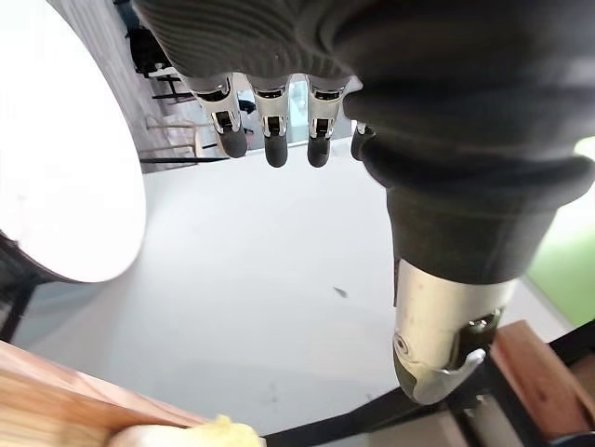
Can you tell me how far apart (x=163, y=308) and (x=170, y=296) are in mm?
41

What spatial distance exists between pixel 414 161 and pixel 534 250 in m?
0.035

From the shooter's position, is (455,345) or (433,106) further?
(455,345)

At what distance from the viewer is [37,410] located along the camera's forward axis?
0.185 m

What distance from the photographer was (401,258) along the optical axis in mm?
83

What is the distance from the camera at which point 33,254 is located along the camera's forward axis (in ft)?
1.715

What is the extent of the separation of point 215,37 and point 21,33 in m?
0.865

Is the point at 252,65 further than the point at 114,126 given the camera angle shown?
No

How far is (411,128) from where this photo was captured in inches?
2.44

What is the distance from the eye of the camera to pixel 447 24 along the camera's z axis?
4.9 cm

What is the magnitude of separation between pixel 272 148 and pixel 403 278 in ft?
0.481

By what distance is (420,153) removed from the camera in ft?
0.214

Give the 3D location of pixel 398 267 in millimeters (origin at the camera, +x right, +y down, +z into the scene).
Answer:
(29, 11, 87)

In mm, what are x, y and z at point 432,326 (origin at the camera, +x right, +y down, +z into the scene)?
(37, 27, 81)

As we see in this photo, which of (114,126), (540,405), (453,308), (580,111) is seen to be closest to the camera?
(580,111)

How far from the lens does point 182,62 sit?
0.292 feet

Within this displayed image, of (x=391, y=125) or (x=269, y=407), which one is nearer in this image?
(x=391, y=125)

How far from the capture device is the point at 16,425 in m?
0.170

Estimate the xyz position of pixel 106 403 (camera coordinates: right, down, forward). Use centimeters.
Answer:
(-15.8, 13.7, 22.2)

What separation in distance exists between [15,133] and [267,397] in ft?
2.363

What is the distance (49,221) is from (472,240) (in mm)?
775

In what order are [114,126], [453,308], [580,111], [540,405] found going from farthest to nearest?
1. [114,126]
2. [540,405]
3. [453,308]
4. [580,111]

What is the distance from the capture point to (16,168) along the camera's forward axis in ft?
1.704
